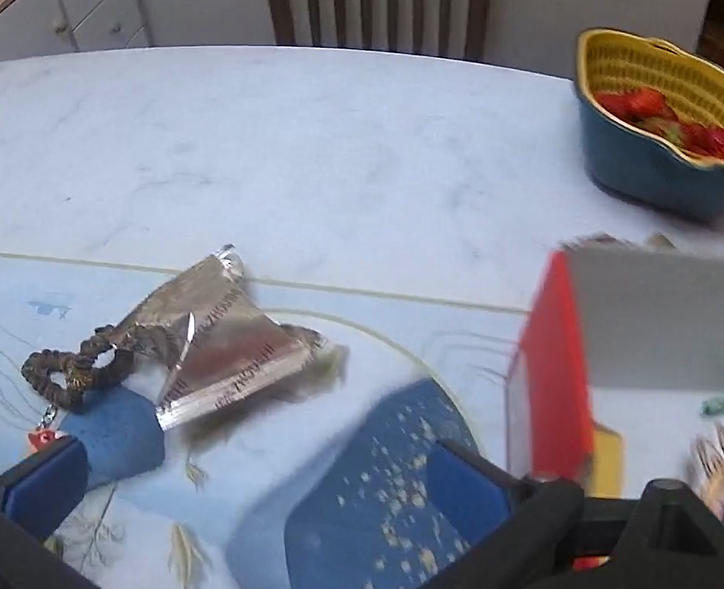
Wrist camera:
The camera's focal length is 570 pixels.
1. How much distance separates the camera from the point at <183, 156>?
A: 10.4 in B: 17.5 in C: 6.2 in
B
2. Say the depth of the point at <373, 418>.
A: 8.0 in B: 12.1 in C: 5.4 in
B
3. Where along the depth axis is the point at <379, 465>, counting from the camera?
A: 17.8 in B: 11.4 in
B
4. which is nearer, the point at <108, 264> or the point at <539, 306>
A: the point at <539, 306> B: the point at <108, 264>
A
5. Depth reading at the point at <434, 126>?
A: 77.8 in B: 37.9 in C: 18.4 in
C
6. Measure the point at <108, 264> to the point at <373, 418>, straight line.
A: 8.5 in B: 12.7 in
A
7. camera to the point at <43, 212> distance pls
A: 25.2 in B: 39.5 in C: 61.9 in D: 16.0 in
D
